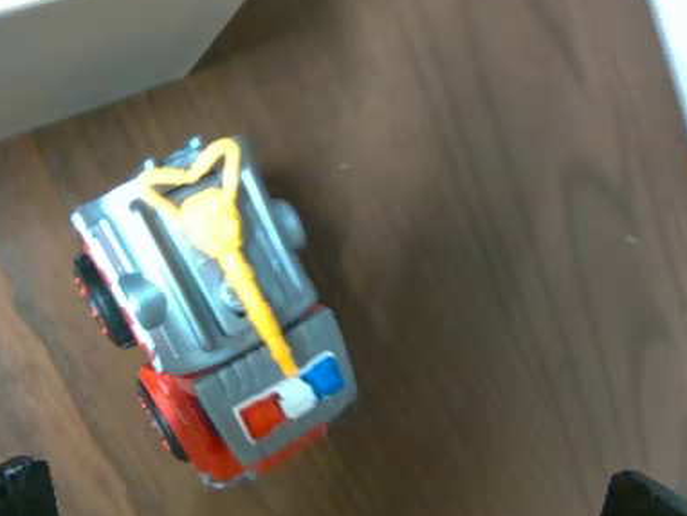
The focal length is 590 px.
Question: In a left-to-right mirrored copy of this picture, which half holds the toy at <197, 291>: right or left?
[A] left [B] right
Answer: B

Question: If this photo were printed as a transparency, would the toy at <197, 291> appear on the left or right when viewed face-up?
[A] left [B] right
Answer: A

